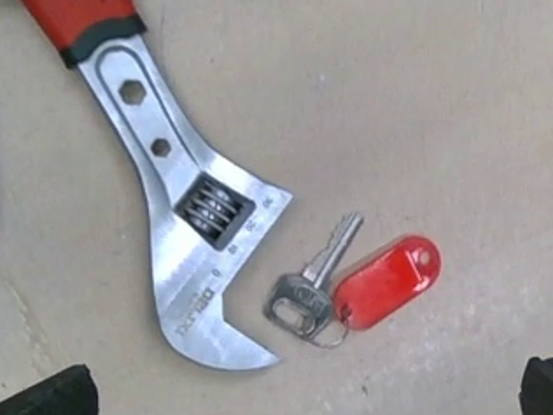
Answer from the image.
Give the 3D distance separating pixel (317, 95) and pixel (403, 277). (in cm) 7.7cm.
If you measured straight from pixel (501, 298) to pixel (70, 196) with a ruler, what would you get in cm? 17.3cm.
Which of these two is further from the camera: pixel (501, 298), pixel (67, 39)? Pixel (501, 298).
What's the z-distance of pixel (298, 342) from the camera in cm? 28.6cm.
